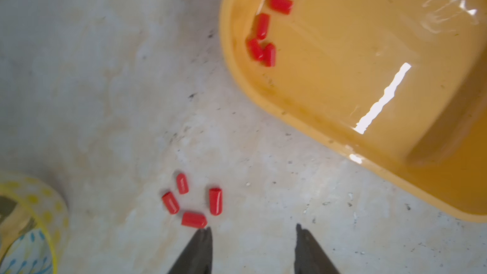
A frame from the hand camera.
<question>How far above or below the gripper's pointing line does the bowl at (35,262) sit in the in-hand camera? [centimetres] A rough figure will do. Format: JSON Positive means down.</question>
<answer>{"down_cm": 11}</answer>
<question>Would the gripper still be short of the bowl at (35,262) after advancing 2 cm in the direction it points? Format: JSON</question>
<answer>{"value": true}</answer>
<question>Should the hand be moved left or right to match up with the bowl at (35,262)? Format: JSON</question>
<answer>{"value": "left"}</answer>
